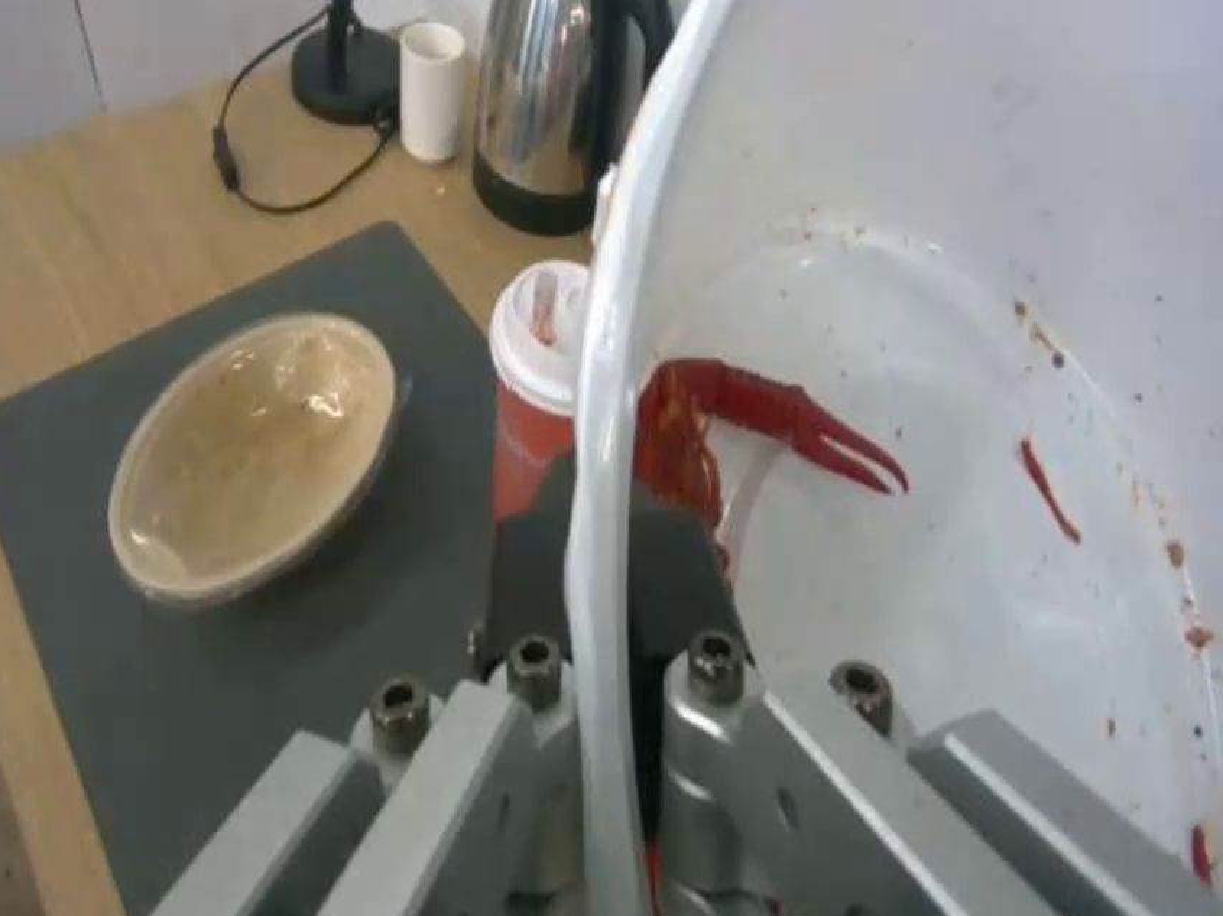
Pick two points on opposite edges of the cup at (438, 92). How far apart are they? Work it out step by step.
Real size ≈ 6.9 cm
Edges: (401, 92), (463, 92)
Size in pixels = 463 - 401 = 62 px
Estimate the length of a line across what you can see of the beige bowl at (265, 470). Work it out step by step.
Real size ≈ 15.3 cm
Edges: (174, 382), (327, 529)
Size in pixels = √((327 - 174)² + (529 - 382)²) = 212 px
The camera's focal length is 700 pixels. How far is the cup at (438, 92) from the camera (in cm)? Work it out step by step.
Distance = focal length × real size / size in pixels = 700 × 6.9 / 62 = 77.9 cm
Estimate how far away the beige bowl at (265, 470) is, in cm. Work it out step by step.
Distance = focal length × real size / size in pixels = 700 × 15.3 / 212 = 50.5 cm
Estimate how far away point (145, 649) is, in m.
0.475
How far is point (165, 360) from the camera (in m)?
0.605
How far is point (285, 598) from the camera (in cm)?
50.9
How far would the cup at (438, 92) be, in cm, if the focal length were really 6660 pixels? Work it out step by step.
Distance = focal length × real size / size in pixels = 6660 × 6.9 / 62 = 741.2 cm
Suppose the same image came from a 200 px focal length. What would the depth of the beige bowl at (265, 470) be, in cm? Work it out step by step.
Distance = focal length × real size / size in pixels = 200 × 15.3 / 212 = 14.4 cm
